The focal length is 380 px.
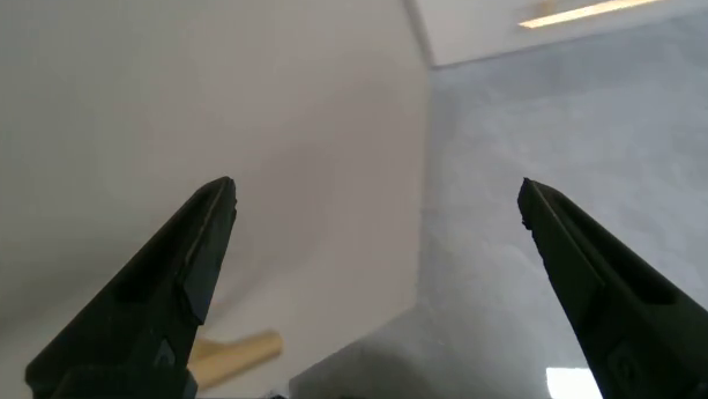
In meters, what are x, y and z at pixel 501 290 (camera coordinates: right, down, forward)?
(0.257, 0.159, 0.652)

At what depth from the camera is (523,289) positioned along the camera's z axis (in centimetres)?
64.0

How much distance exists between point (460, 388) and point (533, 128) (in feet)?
1.561

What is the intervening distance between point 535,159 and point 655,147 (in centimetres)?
17.6

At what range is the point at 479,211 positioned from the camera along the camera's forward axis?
686 millimetres

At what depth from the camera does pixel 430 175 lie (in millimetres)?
735

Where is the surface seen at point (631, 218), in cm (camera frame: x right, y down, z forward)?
(44.3, 3.0, 59.7)

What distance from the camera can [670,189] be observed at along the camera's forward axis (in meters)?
0.584

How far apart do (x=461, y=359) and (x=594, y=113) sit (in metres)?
0.482

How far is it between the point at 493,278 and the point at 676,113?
389 millimetres

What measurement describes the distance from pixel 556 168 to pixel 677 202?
0.177m

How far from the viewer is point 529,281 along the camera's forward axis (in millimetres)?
639

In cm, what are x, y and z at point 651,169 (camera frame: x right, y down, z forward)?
(47.6, -4.8, 59.6)

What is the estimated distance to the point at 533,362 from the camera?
0.619 metres

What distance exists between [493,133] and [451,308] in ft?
1.084

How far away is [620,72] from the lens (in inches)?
24.80

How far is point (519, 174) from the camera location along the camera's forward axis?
67.2 cm

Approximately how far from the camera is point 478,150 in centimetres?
70.4
